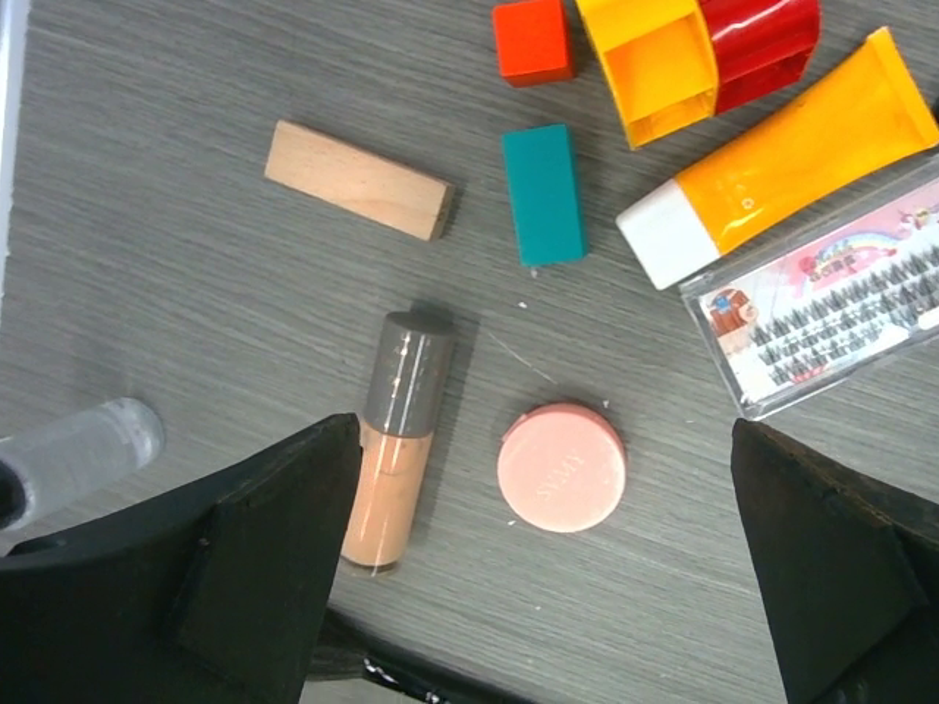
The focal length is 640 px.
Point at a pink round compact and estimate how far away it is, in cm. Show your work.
Pixel: (561, 467)
Edge pixels: (561, 402), (561, 533)
Span in pixels = 533 - 402 = 131 px
Real span ≈ 5.8 cm
Distance from the camera = focal length × real span / span in pixels = 640 × 5.8 / 131 = 28.3 cm
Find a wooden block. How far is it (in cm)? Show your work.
Pixel: (360, 179)
Edge pixels: (270, 146), (448, 216)
Span in pixels = √((448 - 270)² + (216 - 146)²) = 191 px
Real span ≈ 7.8 cm
Distance from the camera = focal length × real span / span in pixels = 640 × 7.8 / 191 = 26.1 cm
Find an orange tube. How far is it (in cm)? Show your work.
Pixel: (784, 156)
Edge pixels: (625, 236), (915, 83)
Span in pixels = √((915 - 625)² + (236 - 83)²) = 328 px
Real span ≈ 11.7 cm
Distance from the camera = focal length × real span / span in pixels = 640 × 11.7 / 328 = 22.8 cm
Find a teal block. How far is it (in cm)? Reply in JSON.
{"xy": [545, 192], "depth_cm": 23.6}
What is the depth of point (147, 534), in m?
0.08
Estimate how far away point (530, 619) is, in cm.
30.4
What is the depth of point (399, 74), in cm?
25.7
